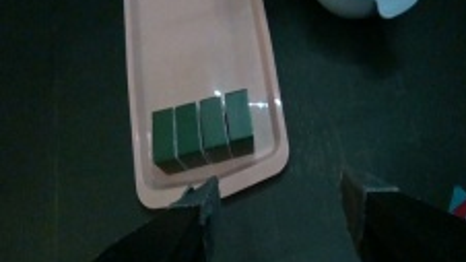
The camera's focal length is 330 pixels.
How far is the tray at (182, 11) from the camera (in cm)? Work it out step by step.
Physical span ≈ 15.3 cm
Edge pixels: (128, 88), (275, 67)
Apparent span = √((275 - 128)² + (88 - 67)²) = 148 px
Distance from the camera = focal length · physical span / apparent span = 330 · 15.3 / 148 = 34.1 cm
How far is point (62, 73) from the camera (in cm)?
35.0
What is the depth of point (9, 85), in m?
0.348
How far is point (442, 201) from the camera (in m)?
0.308
